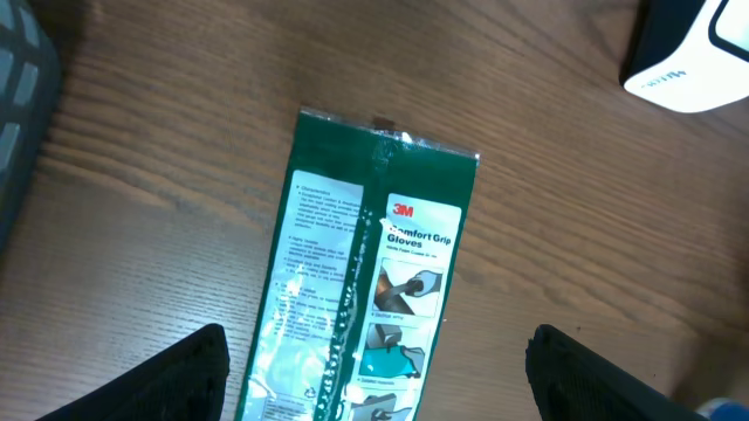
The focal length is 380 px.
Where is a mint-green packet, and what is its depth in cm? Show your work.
Location: (378, 186)
Edges: (270, 264), (445, 302)
Size in the image = √((445 − 270)² + (302 − 264)²) = 179 px
Physical size ≈ 13.4 cm
Depth = focal length × physical size / size in the image = 380 × 13.4 / 179 = 28.4 cm
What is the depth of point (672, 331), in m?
0.37
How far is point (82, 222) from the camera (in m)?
0.24
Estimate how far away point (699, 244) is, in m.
0.37
